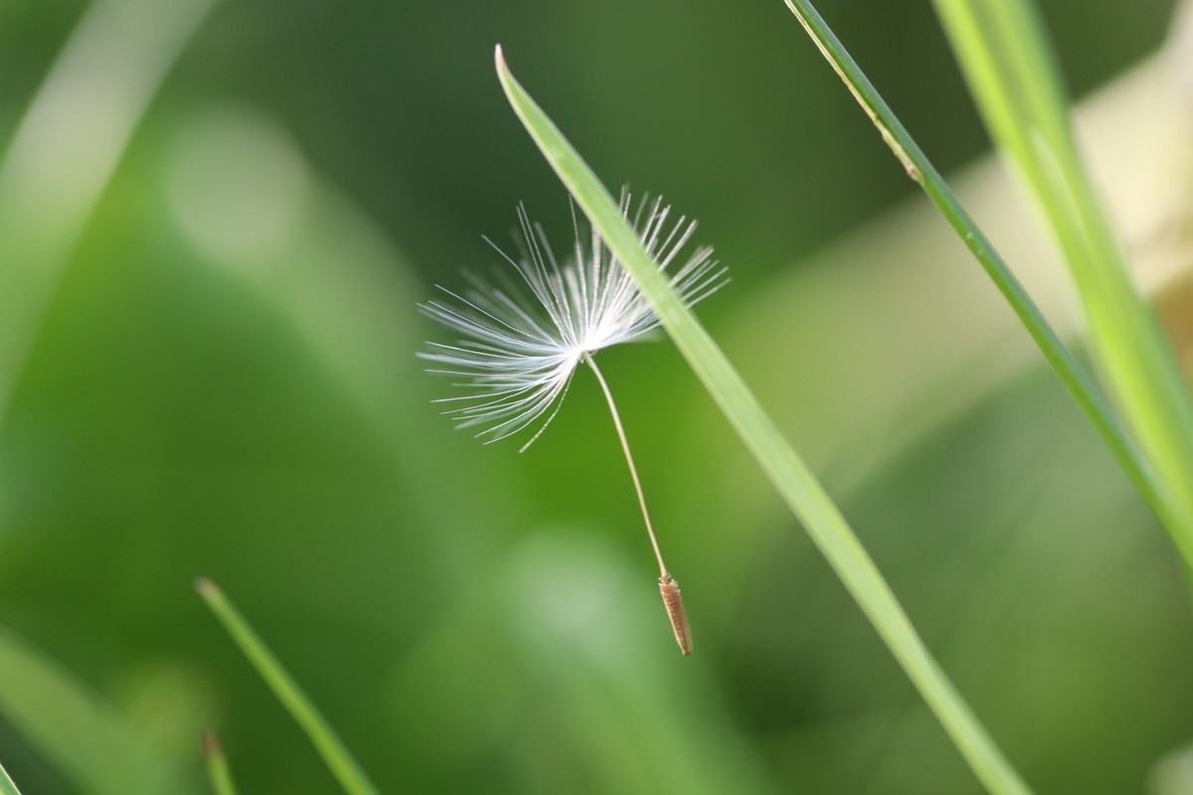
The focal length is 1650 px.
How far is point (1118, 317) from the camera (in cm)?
4.6
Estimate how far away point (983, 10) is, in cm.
4.5
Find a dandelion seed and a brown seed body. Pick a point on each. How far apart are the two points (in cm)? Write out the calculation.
Dandelion seed: pixel (562, 334), depth ≈ 7.0 cm
Brown seed body: pixel (675, 611), depth ≈ 5.6 cm
Gap in the image plane ≈ 1.1 cm
Depth gap = 7.0 - 5.6 = 1.4 cm
Straight-line distance = √(gap in the image plane² + depth gap²) = √(1.1² + 1.4²) = 1.8 cm
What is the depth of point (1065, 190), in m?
0.05
